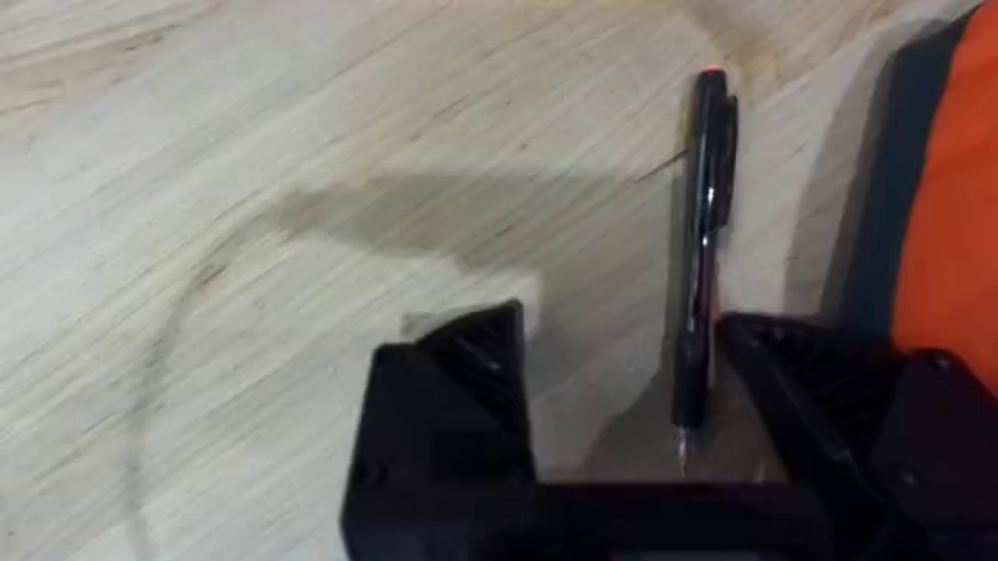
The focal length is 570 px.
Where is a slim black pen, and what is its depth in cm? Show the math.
Pixel: (702, 265)
Opposite edges: (690, 449), (717, 67)
Apparent span = √((717 − 690)² + (449 − 67)²) = 383 px
Actual span ≈ 13.7 cm
Distance from the camera = focal length × actual span ÷ apparent span = 570 × 13.7 ÷ 383 = 20.4 cm
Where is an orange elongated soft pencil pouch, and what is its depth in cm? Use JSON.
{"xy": [955, 173], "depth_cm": 17.1}
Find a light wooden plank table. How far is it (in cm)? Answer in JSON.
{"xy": [283, 125], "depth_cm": 20.5}
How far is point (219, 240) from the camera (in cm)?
20.4
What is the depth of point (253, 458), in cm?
20.2
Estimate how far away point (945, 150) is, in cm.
17.5
